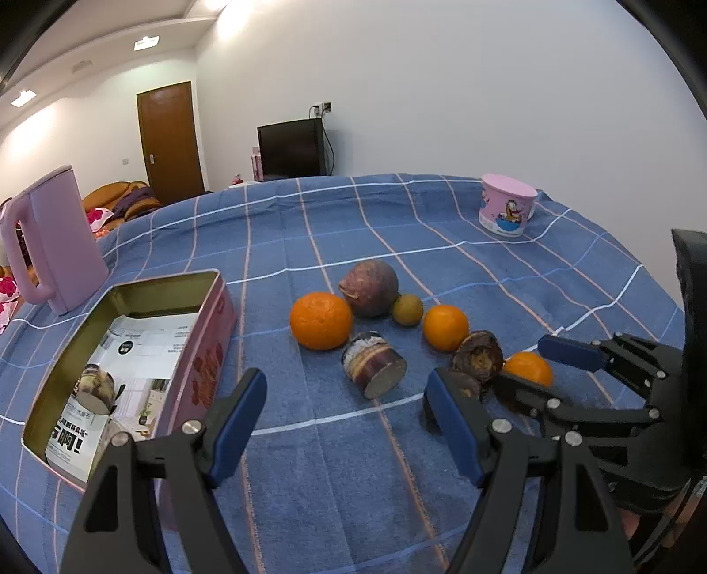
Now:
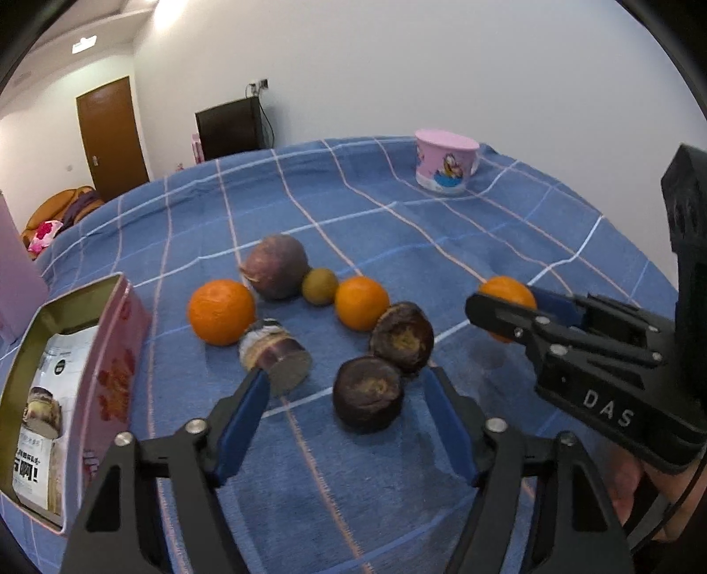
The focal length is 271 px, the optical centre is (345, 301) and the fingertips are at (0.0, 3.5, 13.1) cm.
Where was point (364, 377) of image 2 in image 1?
[453, 386]
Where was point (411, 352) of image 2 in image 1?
[485, 370]
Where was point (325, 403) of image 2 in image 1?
[412, 407]
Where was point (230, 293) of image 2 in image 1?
[334, 306]
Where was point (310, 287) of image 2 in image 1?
[401, 309]
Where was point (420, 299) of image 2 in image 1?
[488, 330]
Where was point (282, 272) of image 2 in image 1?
[380, 293]
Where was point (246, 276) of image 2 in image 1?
[344, 292]
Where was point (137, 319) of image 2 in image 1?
[227, 316]
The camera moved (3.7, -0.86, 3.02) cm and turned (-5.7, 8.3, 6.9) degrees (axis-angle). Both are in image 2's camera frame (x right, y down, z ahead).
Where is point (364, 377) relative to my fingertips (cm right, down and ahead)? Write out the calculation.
Match in image 1: (453, 386)
Lens distortion: too large to triangulate
Estimated depth: about 12.7 cm
Right of the camera = (x - centre x) * depth / focal length = (364 - 345) * 12.7 / 271 = 0.9 cm
Down from the camera = (y - centre y) * depth / focal length = (377 - 301) * 12.7 / 271 = 3.6 cm
From the fingertips = (right, down, depth) - fingertips = (0.9, 3.6, 12.7) - (0.0, 3.5, 13.1) = (0.9, 0.1, -0.4) cm
Between the fingers? yes
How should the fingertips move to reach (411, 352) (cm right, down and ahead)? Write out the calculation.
Match in image 1: (485, 370)
Lens distortion: too large to triangulate
Estimated depth: about 14.2 cm
Right of the camera = (x - centre x) * depth / focal length = (411 - 345) * 14.2 / 271 = 3.5 cm
Down from the camera = (y - centre y) * depth / focal length = (352 - 301) * 14.2 / 271 = 2.7 cm
From the fingertips = (right, down, depth) - fingertips = (3.5, 2.7, 14.2) - (0.0, 3.5, 13.1) = (3.5, -0.8, 1.1) cm
Between the fingers? maybe
